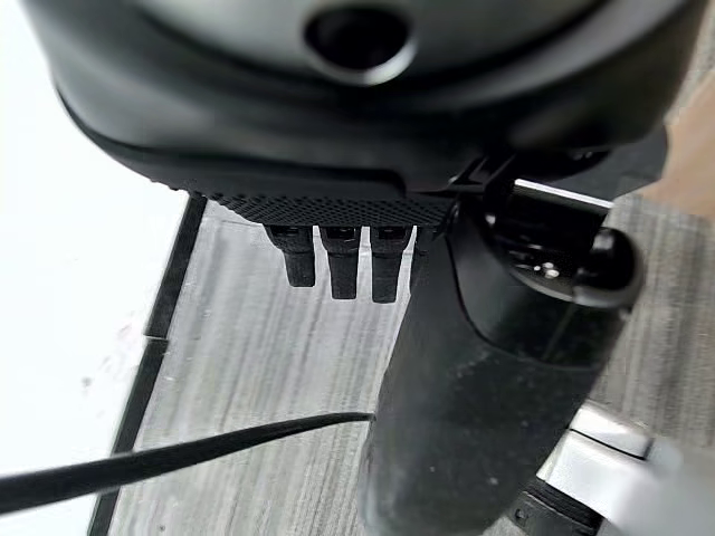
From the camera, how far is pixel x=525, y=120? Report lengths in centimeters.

4.8 centimeters.

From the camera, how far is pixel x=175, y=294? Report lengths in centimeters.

62.2 centimeters.

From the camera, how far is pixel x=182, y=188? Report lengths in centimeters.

6.6 centimeters.

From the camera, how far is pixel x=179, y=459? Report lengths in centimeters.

8.3 centimeters.

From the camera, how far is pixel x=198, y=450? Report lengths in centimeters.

8.9 centimeters.

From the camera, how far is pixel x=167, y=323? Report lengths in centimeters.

61.5 centimeters.

